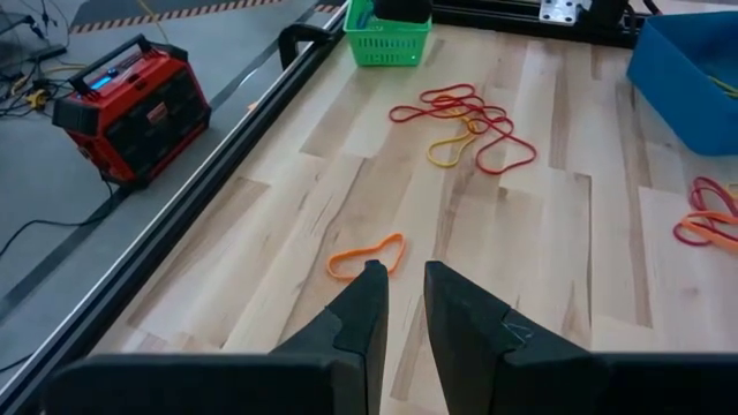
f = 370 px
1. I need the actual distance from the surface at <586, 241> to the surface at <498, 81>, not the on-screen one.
0.254 meters
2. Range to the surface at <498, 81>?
0.488 meters
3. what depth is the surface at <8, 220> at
1.454 meters
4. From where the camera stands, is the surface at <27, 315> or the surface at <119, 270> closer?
The surface at <119, 270>
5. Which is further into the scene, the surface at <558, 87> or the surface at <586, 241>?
The surface at <558, 87>
